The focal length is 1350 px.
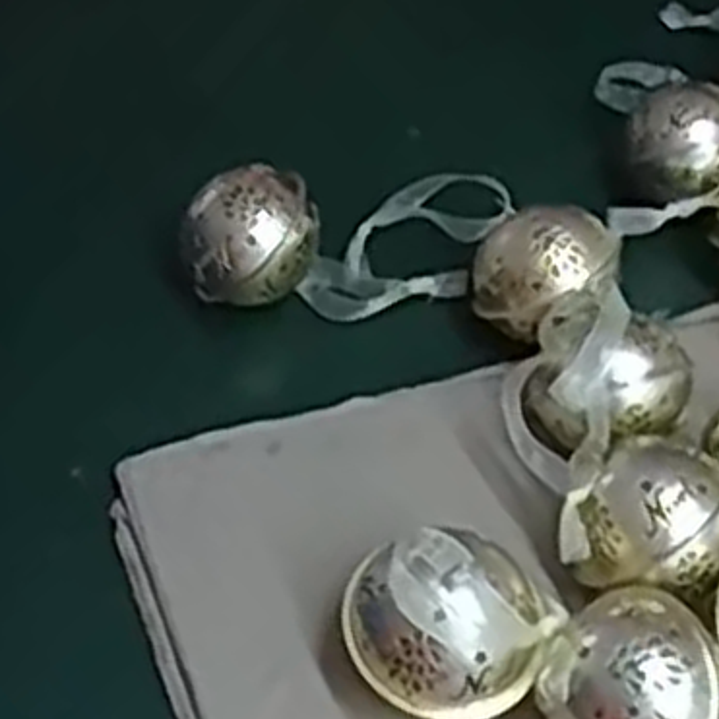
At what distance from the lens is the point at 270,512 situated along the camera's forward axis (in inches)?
18.89

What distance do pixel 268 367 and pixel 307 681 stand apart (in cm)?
14.7

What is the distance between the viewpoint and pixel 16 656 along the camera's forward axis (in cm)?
42.8

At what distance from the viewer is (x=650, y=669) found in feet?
1.312

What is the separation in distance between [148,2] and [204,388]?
48.5 cm

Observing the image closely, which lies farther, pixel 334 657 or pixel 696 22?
pixel 696 22

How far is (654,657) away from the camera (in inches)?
15.83

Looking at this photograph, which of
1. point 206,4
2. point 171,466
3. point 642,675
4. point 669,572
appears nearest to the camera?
point 642,675

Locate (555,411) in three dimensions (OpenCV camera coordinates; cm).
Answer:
(6.9, 1.8, 49.1)

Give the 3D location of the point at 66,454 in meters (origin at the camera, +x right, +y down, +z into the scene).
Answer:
(-0.106, 0.034, 0.489)

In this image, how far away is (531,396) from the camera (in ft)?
1.613

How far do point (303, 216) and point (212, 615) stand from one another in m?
0.155

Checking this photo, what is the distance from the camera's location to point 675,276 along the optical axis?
0.661 m

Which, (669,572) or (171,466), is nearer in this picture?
(669,572)

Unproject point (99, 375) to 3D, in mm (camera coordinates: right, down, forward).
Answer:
(-99, 6, 511)

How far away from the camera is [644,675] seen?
40.0cm

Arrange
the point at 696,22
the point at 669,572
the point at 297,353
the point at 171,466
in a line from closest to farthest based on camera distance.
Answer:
the point at 669,572
the point at 171,466
the point at 297,353
the point at 696,22

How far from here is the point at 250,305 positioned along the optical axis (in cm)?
53.2

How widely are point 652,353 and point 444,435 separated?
0.079m

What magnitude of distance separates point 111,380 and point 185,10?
500 millimetres

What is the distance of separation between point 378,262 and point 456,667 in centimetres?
20.1

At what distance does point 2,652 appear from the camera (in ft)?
1.401

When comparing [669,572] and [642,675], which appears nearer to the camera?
[642,675]
